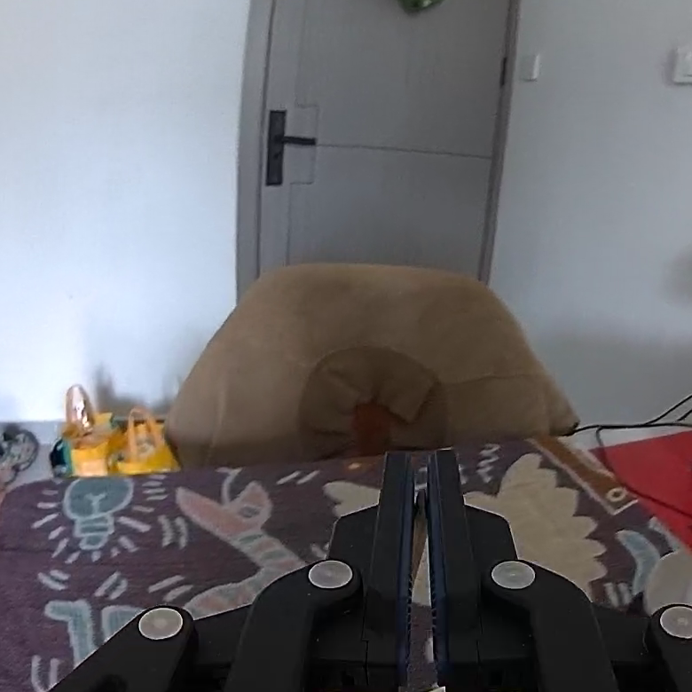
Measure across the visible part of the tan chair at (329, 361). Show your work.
Real span ~ 48.2 cm
Edge pixels: (187, 375), (528, 342)
Span in the image = sqrt((528 - 187)**2 + (375 - 342)**2) = 343 px
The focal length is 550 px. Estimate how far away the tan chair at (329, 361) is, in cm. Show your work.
Depth = focal length * real span / span in the image = 550 * 48.2 / 343 = 77.3 cm
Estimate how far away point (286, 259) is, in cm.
170.2
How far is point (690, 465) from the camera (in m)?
0.651
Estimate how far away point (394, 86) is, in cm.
161.1
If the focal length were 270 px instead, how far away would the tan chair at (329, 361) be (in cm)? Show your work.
Depth = focal length * real span / span in the image = 270 * 48.2 / 343 = 37.9 cm
